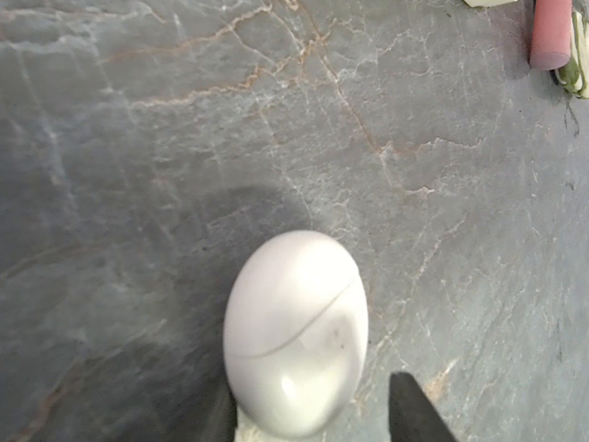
Can you estimate how far the point at column 279, row 319 is from the point at column 108, row 82?
1) 0.043 m
2) 0.067 m
2)
Can you estimate how far the point at column 169, row 188 is from the point at column 65, row 216?
1) 0.049 m
2) 0.024 m
2)
Can you estimate how far the point at column 180, row 136 is from the point at column 483, row 407?
1) 1.590 m
2) 0.796 m
3) 0.200 m
4) 0.399 m
3)
What's the z-distance of the point at column 65, row 216 from the camera?
1) 0.173 m
2) 0.081 m
3) 0.371 m
2)
I'd like to know which is nearer the camera: the point at column 68, row 168 or the point at column 483, row 407.
1) the point at column 483, row 407
2) the point at column 68, row 168
2)
Checking: how far is the point at column 279, row 319 from my camera right now?
1) 0.085 m
2) 0.050 m
3) 0.029 m
1)
